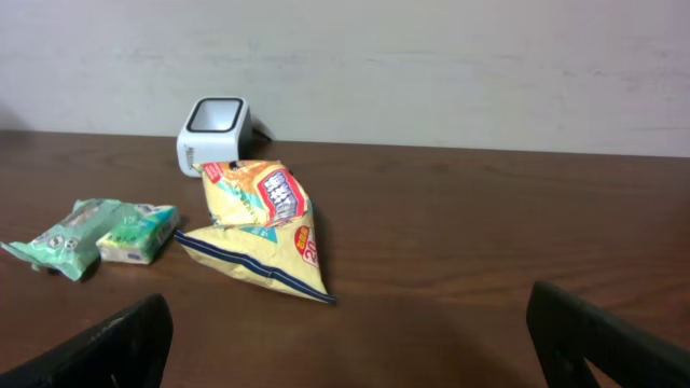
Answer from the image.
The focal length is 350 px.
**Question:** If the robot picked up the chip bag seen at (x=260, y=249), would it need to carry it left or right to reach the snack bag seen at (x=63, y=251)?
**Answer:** left

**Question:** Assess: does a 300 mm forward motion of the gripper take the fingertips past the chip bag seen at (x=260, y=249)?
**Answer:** yes

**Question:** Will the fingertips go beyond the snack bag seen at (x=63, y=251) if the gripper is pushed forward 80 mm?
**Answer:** no

